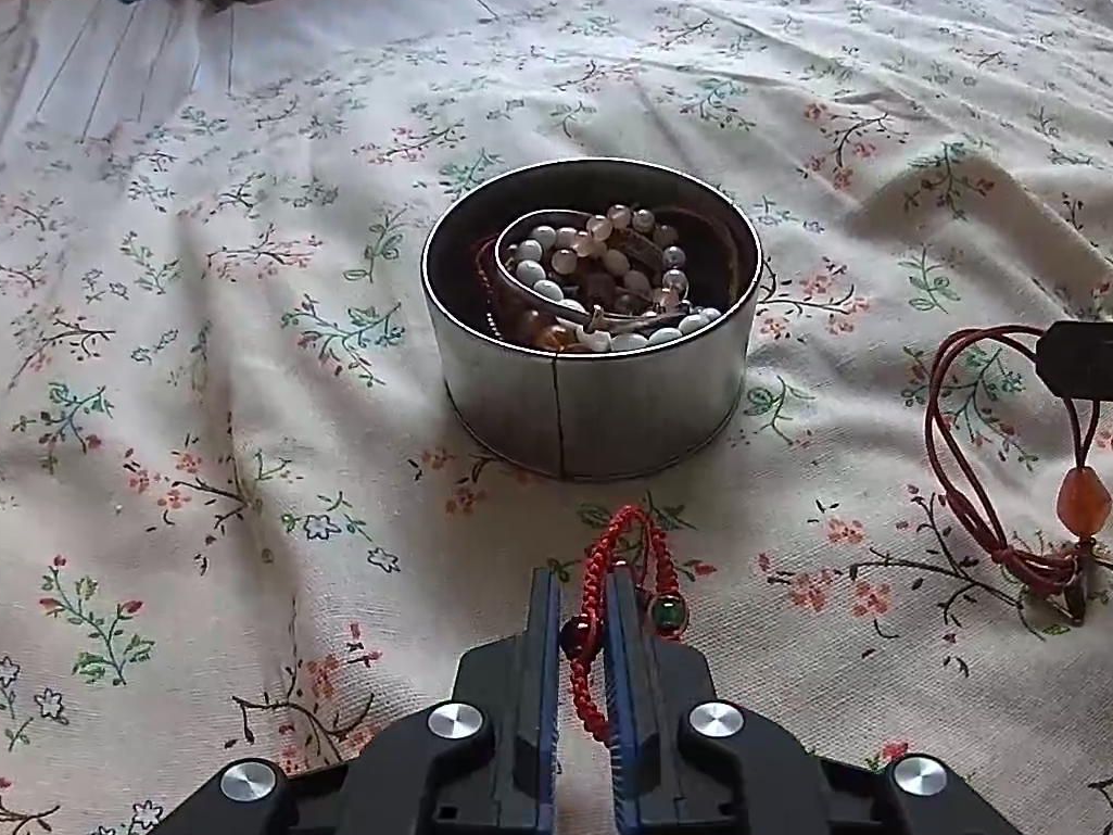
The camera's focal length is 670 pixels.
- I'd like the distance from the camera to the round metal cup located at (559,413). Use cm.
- 17.2 centimetres
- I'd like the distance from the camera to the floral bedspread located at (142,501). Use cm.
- 18.8 centimetres
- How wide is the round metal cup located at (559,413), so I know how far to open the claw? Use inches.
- 3.6 inches
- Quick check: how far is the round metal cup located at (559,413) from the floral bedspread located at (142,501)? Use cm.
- 14.2 centimetres
